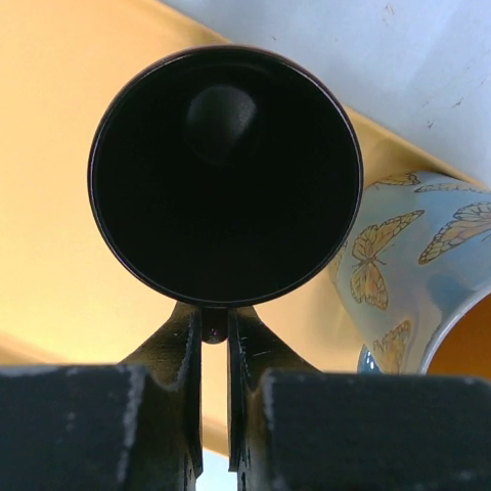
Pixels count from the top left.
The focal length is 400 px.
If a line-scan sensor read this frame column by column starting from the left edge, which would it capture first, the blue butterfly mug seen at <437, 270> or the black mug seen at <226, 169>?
the black mug

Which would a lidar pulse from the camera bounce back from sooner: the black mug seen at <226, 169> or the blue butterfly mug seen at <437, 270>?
the blue butterfly mug

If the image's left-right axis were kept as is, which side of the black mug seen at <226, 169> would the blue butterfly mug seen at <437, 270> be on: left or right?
right

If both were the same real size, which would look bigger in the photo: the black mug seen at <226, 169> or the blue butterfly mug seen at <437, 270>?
the blue butterfly mug

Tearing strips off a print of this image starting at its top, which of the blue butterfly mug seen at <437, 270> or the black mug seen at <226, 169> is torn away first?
the black mug

